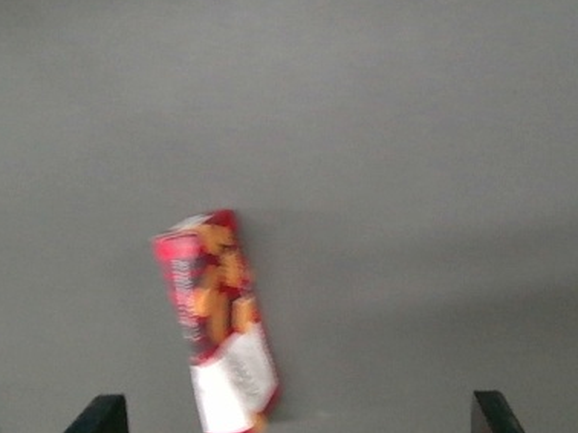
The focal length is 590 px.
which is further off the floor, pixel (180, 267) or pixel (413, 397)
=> pixel (180, 267)
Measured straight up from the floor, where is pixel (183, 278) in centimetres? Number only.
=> 10.7
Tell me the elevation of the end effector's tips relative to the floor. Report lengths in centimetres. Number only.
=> 44.9
